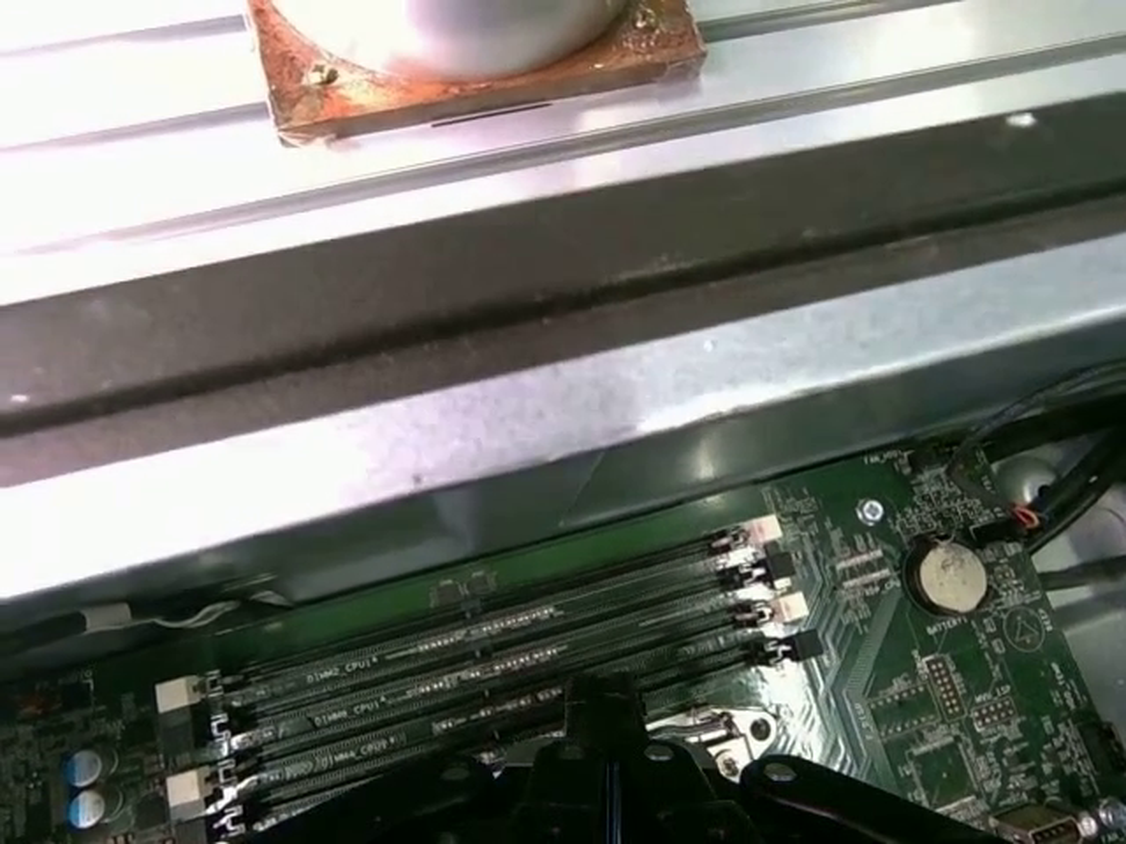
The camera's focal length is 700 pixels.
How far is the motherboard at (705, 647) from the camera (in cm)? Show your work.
Real size ≈ 25.5 cm
Edge pixels: (150, 647), (1067, 647)
Apparent size = 1067 - 150 = 917 px
Distance = focal length * real size / apparent size = 700 * 25.5 / 917 = 19.5 cm
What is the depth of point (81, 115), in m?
0.240
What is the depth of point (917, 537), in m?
0.206
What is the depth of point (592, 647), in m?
0.188
